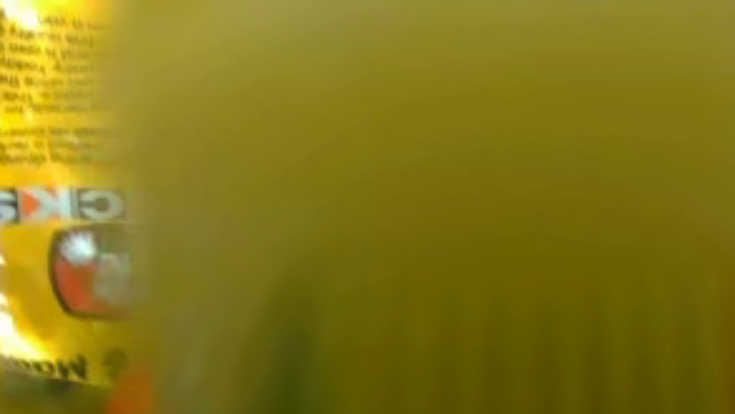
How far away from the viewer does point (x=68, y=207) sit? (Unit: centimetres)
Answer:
14.2 cm.
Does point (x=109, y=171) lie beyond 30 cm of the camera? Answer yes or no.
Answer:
No.
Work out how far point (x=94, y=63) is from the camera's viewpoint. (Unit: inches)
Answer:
5.2 in.
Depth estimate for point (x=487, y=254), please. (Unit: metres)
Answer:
0.072 m.
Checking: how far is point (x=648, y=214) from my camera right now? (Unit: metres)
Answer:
0.070 m.
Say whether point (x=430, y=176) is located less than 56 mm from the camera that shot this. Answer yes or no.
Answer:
No.
